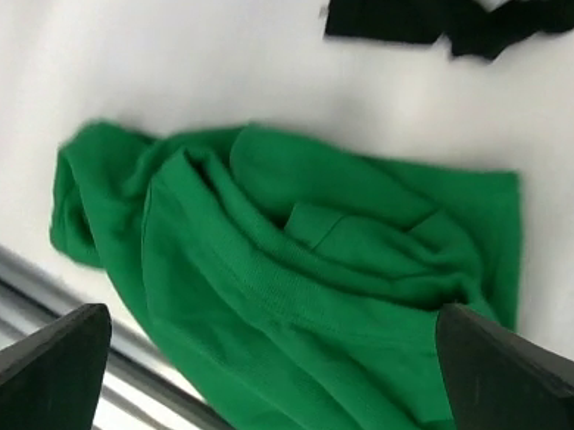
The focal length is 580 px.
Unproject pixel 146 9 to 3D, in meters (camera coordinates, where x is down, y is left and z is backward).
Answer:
(-0.138, 0.095, -0.392)

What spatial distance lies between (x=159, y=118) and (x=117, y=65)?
2.00 inches

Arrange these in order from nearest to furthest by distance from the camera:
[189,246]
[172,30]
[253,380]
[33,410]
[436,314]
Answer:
[33,410]
[436,314]
[253,380]
[189,246]
[172,30]

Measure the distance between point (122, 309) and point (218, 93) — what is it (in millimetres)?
159

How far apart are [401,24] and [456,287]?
0.153 m

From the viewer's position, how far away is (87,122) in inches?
15.87

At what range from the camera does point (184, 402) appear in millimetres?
379

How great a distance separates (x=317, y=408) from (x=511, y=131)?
18.3cm

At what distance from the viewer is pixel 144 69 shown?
15.40 inches

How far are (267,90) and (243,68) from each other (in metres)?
0.022

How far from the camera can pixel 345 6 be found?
0.344 metres

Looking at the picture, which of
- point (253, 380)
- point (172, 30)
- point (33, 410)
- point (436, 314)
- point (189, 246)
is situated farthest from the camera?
point (172, 30)

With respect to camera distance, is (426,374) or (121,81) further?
(121,81)

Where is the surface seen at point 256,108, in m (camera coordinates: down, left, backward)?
(-0.067, 0.019, -0.366)

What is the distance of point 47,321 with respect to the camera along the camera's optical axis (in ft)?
1.345

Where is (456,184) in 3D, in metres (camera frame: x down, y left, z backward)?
(-0.016, -0.092, -0.315)

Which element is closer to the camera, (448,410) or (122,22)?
(448,410)

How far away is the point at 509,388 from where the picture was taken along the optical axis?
0.341ft

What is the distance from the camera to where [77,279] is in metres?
0.401

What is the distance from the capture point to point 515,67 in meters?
0.323

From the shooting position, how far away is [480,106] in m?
0.327

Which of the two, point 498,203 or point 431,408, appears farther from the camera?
point 498,203

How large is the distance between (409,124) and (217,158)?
11.3cm
